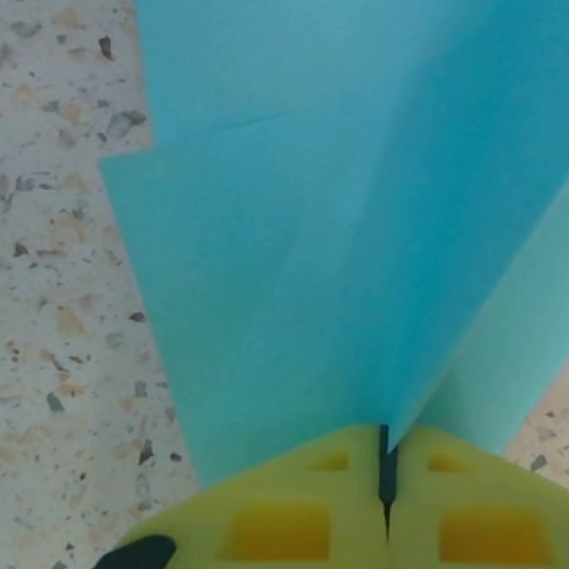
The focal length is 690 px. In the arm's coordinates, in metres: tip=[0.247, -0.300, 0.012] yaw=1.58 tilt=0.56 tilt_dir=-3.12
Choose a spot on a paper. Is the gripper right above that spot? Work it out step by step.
Paper: at (417, 57)
Going straight down, the gripper lands at: (390, 458)
Offset right in the picture: about 0.004 m
Offset up in the picture: about 0.057 m
Picture right, in the arm's axes = (cos(yaw), sin(yaw)) = (cos(1.58), sin(1.58)) = (-0.009, 1.000)
Picture up, in the arm's axes = (-sin(yaw), cos(yaw)) = (-1.000, -0.009)
Move = offset right * picture right + offset up * picture up = 0.004 * (-0.009, 1.000) + 0.057 * (-1.000, -0.009) = (-0.057, 0.003) m
New position = tip + move = (0.247, -0.300) + (-0.057, 0.003) = (0.190, -0.297) m
Length of the move = sqrt((-0.057)^2 + 0.003^2) = 0.057 m
Lined up (within 0.02 m)? 0.057 >= 0.02, so no
